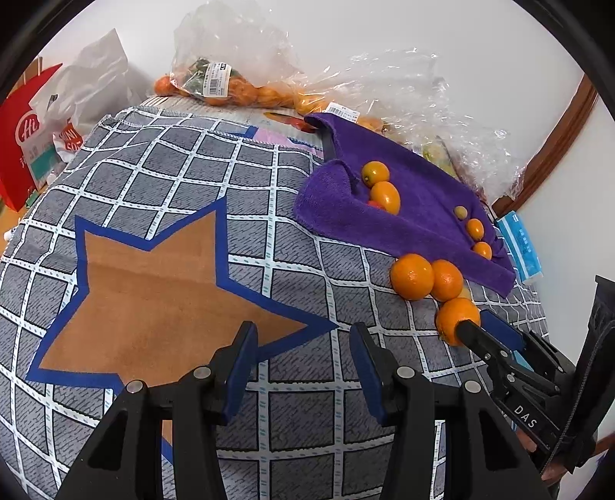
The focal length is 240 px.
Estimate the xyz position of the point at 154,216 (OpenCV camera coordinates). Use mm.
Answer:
(-109, -37, 145)

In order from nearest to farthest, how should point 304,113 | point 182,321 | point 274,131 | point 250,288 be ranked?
point 182,321, point 250,288, point 274,131, point 304,113

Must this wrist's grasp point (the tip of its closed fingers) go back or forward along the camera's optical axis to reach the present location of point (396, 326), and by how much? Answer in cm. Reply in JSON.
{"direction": "forward", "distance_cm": 4.2}

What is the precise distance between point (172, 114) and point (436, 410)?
0.357 metres

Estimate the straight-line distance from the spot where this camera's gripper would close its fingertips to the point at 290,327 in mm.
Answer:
10

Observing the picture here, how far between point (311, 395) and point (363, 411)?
3.4cm

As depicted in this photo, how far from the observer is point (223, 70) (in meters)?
0.218

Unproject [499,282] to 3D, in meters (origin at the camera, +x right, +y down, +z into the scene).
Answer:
(0.285, 0.022, 0.255)

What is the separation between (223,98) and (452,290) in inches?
14.08

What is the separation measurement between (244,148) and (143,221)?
0.449ft

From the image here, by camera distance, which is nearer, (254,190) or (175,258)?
(175,258)

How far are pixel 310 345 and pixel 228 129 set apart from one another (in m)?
0.244

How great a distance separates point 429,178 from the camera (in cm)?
34.9

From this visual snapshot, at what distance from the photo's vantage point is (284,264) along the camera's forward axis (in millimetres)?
157

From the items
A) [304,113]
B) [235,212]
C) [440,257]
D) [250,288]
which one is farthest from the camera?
[304,113]

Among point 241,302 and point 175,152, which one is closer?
point 241,302

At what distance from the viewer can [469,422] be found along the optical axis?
0.152ft

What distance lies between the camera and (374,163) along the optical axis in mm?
245

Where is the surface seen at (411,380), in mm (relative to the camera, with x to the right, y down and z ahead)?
(38, 40, 70)

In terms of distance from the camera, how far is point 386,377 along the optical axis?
0.241 feet

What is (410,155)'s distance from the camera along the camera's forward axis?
329 millimetres

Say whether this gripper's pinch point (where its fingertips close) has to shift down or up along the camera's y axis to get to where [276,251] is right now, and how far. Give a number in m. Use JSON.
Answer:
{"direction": "up", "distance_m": 0.045}

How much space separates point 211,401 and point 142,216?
0.142 meters

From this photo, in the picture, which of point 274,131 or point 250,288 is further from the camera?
point 274,131

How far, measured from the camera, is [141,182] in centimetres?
15.5

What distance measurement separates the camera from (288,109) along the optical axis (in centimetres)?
34.2

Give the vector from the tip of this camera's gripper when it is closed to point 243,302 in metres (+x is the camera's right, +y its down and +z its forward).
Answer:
(-0.036, -0.014, 0.007)
